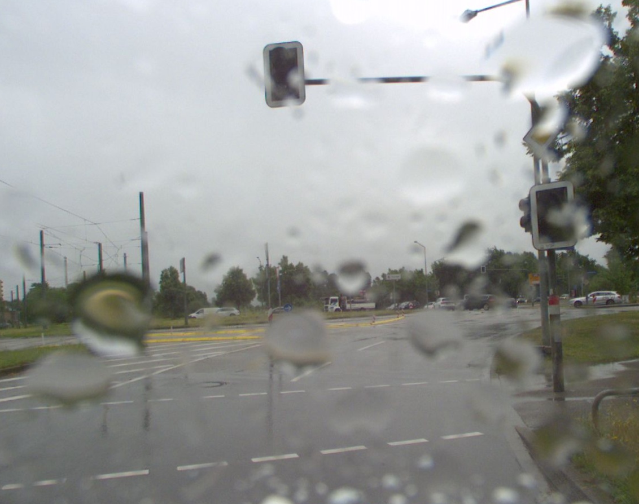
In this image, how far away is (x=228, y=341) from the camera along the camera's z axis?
67.6 ft

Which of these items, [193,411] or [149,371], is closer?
[193,411]

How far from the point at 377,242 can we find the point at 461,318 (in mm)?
14557

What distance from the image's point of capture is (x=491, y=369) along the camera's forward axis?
35.2 ft

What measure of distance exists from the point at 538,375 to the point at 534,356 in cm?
237

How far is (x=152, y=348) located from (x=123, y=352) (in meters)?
1.24

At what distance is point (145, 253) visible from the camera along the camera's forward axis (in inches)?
1408

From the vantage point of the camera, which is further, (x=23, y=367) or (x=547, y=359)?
(x=23, y=367)

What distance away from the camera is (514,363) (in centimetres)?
1094

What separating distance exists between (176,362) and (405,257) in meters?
33.4

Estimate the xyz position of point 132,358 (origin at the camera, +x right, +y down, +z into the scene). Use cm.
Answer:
(-519, 299, 1539)

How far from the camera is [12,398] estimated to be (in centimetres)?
910

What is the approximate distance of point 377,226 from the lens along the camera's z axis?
4566 centimetres

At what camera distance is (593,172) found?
49.3 feet

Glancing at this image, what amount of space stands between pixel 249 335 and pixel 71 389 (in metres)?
12.3

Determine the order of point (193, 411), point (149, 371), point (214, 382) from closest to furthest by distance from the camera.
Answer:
point (193, 411)
point (214, 382)
point (149, 371)

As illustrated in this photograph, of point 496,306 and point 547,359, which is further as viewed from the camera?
point 496,306

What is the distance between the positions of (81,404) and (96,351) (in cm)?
835

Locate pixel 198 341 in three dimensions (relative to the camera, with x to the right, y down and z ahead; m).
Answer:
(-4.62, 3.47, 21.14)

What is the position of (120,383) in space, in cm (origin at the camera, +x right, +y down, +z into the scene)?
(-374, 248, 1039)

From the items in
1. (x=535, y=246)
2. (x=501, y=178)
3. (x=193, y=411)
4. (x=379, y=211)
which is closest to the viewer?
(x=193, y=411)

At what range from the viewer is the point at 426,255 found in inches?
1783

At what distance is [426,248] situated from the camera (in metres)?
45.1
